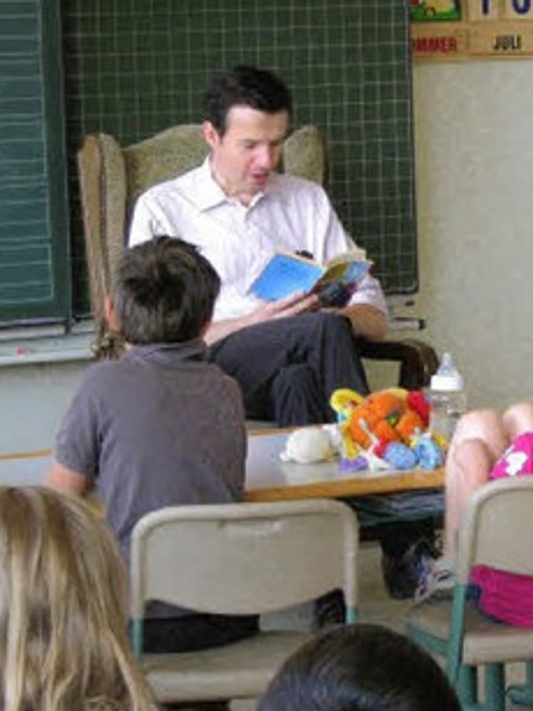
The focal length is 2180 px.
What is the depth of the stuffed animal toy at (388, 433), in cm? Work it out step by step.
Edges: (339, 437), (444, 437)
Physical size ≈ 20.8 cm
Apparent size = 444 − 339 = 105 px
Depth = focal length × physical size / apparent size = 2180 × 20.8 / 105 = 431.8 cm
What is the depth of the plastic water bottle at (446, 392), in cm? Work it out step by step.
Edges: (441, 353), (451, 438)
Physical size ≈ 18.3 cm
Apparent size = √((451 − 441)² + (438 − 353)²) = 86 px
Depth = focal length × physical size / apparent size = 2180 × 18.3 / 86 = 463.9 cm
